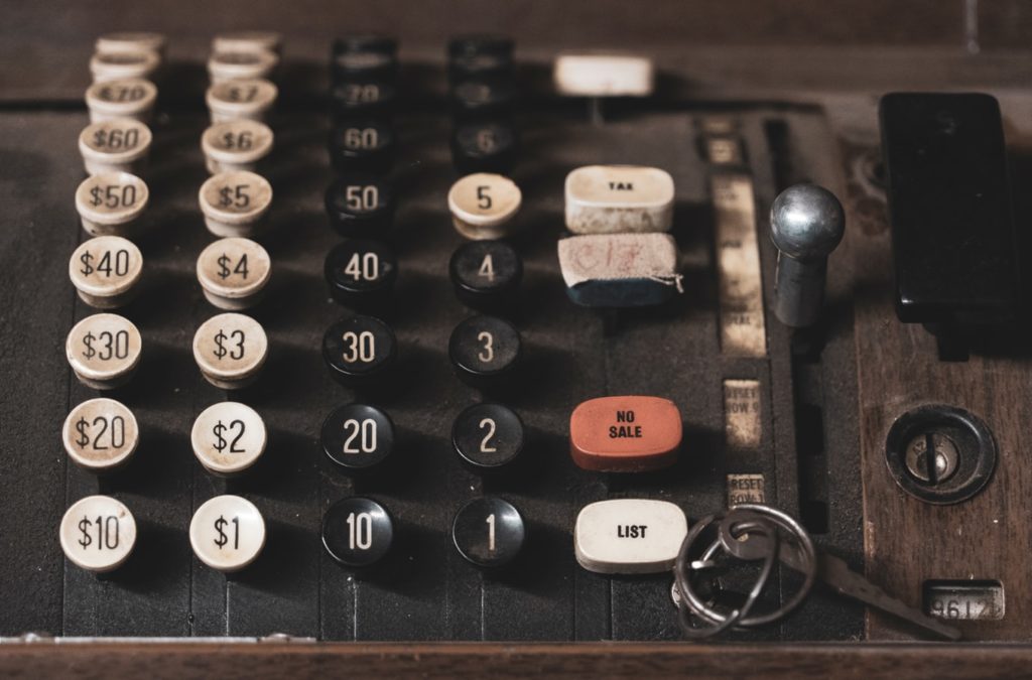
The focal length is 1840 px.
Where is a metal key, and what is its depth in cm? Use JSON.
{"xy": [824, 572], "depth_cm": 37.5}
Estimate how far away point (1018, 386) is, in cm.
40.2
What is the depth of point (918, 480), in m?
0.398
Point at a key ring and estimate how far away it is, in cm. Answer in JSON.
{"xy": [748, 550], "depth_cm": 37.5}
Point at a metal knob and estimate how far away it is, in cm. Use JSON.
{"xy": [804, 250], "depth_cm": 38.7}
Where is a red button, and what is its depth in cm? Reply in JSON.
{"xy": [626, 433], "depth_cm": 39.5}
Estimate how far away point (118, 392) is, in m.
0.408
